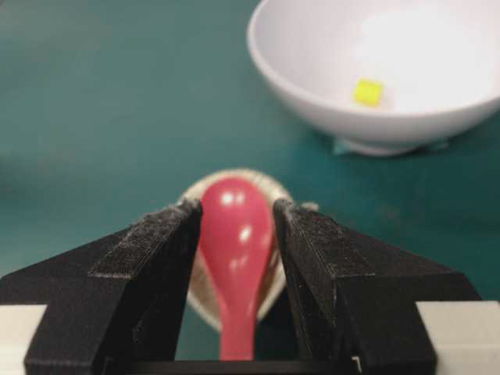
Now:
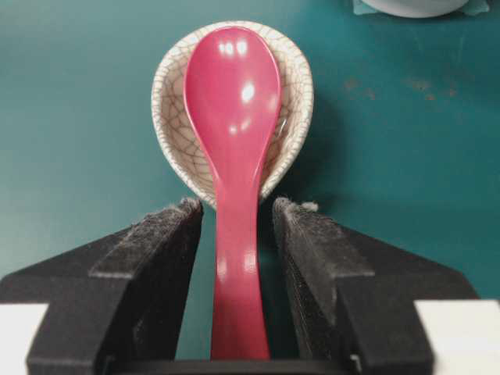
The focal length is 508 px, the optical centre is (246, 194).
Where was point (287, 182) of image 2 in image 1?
[280, 302]
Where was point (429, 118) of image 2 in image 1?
[397, 242]
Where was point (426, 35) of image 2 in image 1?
[393, 169]
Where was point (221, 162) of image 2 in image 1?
[222, 290]
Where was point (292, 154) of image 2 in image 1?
[279, 281]
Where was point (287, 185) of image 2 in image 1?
[279, 305]
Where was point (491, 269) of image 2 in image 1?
out of view
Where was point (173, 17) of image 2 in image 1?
[186, 162]
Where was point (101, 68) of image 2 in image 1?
[127, 208]
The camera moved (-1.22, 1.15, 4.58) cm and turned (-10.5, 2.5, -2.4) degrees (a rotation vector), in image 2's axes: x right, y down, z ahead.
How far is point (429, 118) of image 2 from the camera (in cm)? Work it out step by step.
In image 1: (397, 242)
Lens distortion: small
Corrected for the turn = (397, 242) rotated by (10.5, -2.5, 2.4) degrees = (373, 154)
Disparity in x = 373 − 429 = -56 px
Pixels from centre = 373 − 246 = 127 px
Depth = (focal length × move right − pixels from centre × move ahead) ÷ disparity = (508 × (-1.22) − 127 × 4.58) ÷ (-56) = (-619.76 − 581.66) ÷ (-56) = -1201.42 ÷ (-56) = 21.5 cm
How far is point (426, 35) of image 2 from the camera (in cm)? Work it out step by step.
In image 1: (393, 169)
Lens distortion: small
Corrected for the turn = (393, 169) rotated by (10.5, -2.5, 2.4) degrees = (375, 81)
Disparity in x = 375 − 426 = -51 px
Pixels from centre = 375 − 246 = 129 px
Depth = (focal length × move right − pixels from centre × move ahead) ÷ disparity = (508 × (-1.22) − 129 × 4.58) ÷ (-51) = (-619.76 − 590.82) ÷ (-51) = -1210.58 ÷ (-51) = 23.7 cm
